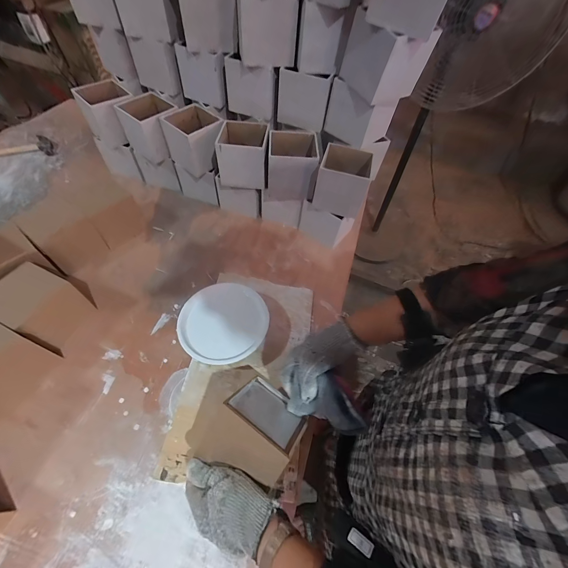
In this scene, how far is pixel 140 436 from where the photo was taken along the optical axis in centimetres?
47.4

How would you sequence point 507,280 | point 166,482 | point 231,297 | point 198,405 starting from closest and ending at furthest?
point 507,280 < point 166,482 < point 198,405 < point 231,297

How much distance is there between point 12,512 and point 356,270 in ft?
4.639

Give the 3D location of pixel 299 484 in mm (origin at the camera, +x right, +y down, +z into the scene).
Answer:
(25, 329, 451)

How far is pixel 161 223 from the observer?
29.93 inches

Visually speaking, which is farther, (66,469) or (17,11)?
(17,11)

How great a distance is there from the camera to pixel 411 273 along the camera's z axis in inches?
59.45

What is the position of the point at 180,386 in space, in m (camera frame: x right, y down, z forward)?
(-0.195, 0.194, 0.520)

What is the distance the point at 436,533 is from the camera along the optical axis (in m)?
0.183

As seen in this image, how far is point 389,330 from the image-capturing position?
15.07 inches

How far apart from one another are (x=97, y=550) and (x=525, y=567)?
522mm

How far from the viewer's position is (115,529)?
405mm

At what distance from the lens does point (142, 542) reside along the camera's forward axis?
1.308 ft

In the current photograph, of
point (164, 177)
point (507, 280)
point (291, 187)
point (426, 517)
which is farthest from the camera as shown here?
point (164, 177)

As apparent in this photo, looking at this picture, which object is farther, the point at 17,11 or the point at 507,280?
the point at 17,11

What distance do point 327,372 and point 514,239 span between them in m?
1.833

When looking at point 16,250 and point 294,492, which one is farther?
point 16,250

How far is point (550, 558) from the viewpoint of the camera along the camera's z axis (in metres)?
0.131

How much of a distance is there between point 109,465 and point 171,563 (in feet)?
0.562

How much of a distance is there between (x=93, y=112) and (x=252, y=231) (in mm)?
504

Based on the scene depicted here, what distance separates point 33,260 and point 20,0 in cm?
211.1

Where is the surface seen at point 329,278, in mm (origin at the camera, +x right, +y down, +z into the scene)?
(114, -14, 680)

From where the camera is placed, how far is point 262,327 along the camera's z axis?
21.48 inches
